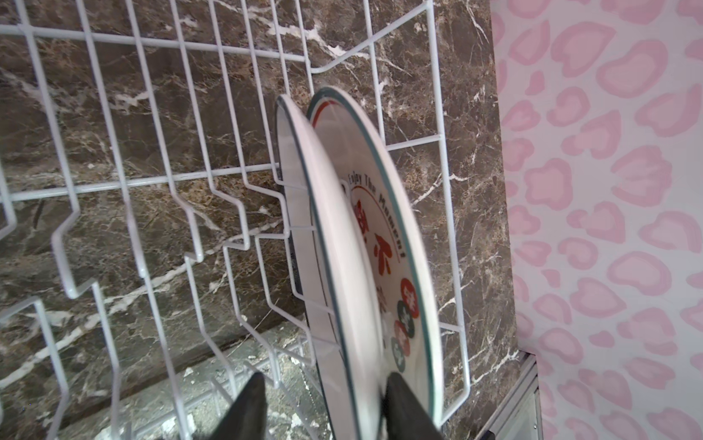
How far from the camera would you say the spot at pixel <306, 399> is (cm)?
27.8 cm
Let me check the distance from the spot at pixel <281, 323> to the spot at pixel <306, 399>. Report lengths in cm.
8.2 cm
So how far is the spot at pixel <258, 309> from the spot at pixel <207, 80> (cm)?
18.2 cm
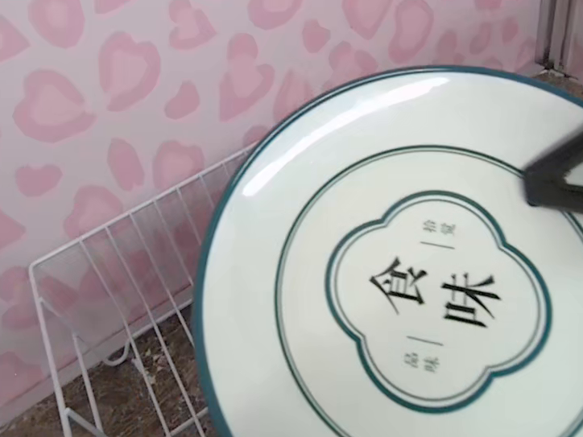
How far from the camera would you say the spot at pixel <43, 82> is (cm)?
42.8 cm
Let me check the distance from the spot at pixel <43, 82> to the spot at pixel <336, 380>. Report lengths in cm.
34.6 cm
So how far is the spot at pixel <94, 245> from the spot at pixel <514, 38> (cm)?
59.8 cm
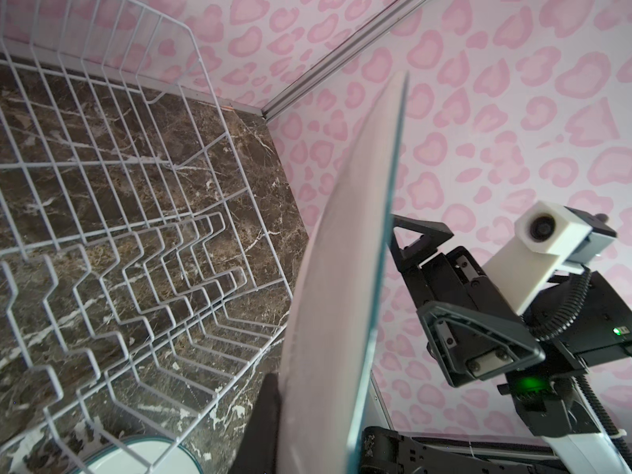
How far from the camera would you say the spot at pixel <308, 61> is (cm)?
66.1 cm
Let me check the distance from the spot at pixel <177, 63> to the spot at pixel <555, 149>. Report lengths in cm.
75.9 cm
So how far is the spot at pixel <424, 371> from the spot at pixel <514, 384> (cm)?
53.6 cm
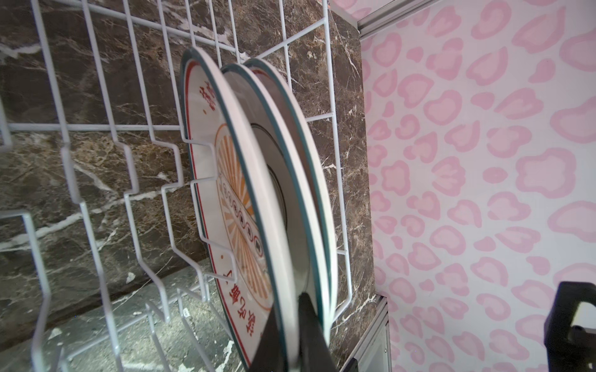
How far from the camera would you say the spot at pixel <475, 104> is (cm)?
44.8 cm
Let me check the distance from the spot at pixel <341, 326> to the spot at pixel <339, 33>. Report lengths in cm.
59.3 cm
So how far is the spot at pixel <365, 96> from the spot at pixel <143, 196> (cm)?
58.9 cm
